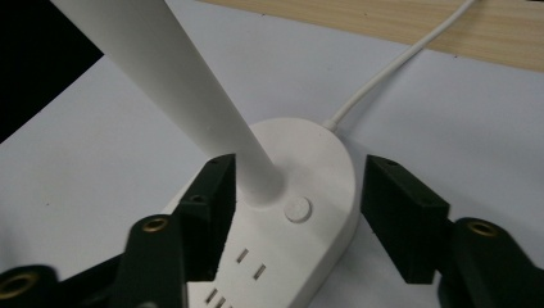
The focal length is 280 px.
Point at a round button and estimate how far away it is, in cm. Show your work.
Position in the image: (298, 210)
Edges: (283, 210), (311, 210)
Size in pixels = 311 - 283 = 28 px
Actual size ≈ 1.4 cm
Distance from the camera = focal length * actual size / size in pixels = 280 * 1.4 / 28 = 14.0 cm
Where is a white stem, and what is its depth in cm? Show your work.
Position in the image: (212, 102)
Edges: (158, 106), (204, 60)
Size in pixels = sqrt((204 - 158)^2 + (106 - 60)^2) = 65 px
Actual size ≈ 2.2 cm
Distance from the camera = focal length * actual size / size in pixels = 280 * 2.2 / 65 = 9.5 cm
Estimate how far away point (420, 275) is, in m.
0.074
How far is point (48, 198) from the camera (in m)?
0.273
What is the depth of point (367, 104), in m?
0.202
